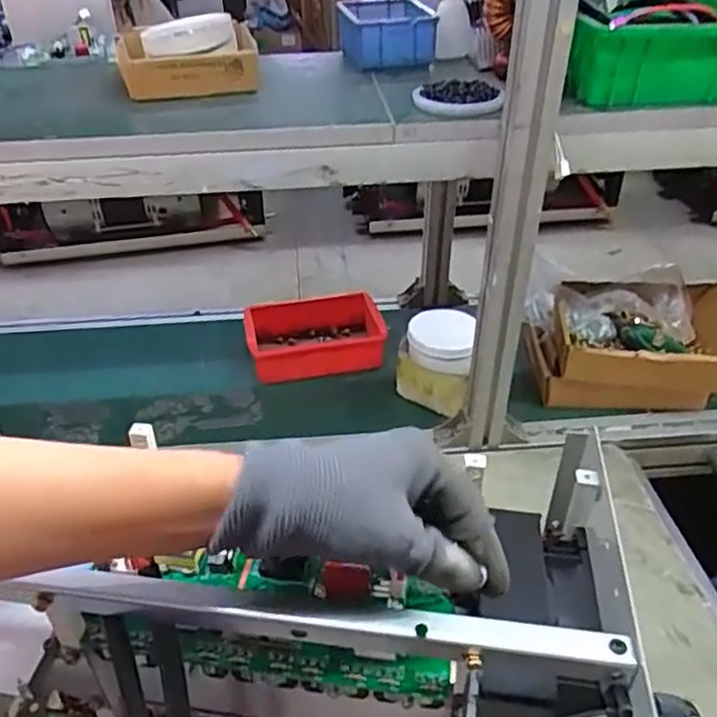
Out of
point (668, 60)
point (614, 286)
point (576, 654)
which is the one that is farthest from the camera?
point (614, 286)

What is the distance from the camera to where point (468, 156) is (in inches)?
26.59

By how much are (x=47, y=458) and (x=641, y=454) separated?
0.808m

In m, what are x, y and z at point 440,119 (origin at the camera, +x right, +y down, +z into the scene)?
(0.079, -0.231, 0.660)

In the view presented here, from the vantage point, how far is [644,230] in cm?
135.9

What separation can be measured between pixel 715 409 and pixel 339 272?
643mm

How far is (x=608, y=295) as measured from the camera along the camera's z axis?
0.935m

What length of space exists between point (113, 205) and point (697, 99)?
38.82 inches

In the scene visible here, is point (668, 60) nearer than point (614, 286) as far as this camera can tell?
Yes

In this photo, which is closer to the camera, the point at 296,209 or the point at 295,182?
the point at 295,182

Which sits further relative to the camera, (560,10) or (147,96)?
(147,96)

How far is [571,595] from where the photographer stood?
39.7 cm

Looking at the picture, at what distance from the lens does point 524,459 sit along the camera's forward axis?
0.862 m

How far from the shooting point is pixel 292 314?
1.057 meters

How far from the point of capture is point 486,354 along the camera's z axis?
0.784 metres

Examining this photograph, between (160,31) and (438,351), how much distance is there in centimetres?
51.4

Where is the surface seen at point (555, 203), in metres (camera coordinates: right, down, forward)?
(0.387, -0.305, 1.345)

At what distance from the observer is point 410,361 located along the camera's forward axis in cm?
89.9

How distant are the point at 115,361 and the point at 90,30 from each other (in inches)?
24.17

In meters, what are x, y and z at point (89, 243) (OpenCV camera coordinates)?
(-0.517, -0.221, 1.273)

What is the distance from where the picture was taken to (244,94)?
733 mm

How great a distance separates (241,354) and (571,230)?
0.725 meters

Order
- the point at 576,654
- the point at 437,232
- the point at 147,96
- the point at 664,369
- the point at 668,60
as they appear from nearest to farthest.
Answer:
the point at 576,654 < the point at 668,60 < the point at 147,96 < the point at 664,369 < the point at 437,232
